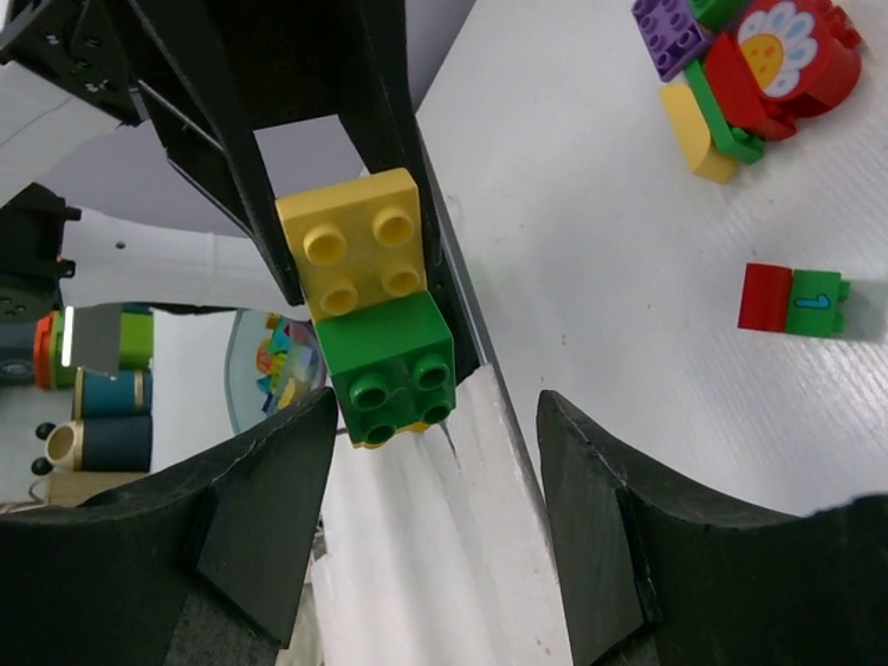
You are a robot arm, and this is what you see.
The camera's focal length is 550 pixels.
**Question:** In this gripper-camera view, which is farther from the fingertips: the green brick near column 386, row 350 or the small green lego near column 736, row 142?
**Answer:** The small green lego.

**Question:** To bring the yellow brick near column 353, row 232 to the small green lego near column 736, row 142, is the motion to the right or to the left in the image?
**Answer:** Right.

**Question:** Hey, can you tell me whether the small green lego near column 736, row 142 is closer to the camera or farther from it than the yellow brick near column 353, row 232?
**Answer:** Farther.

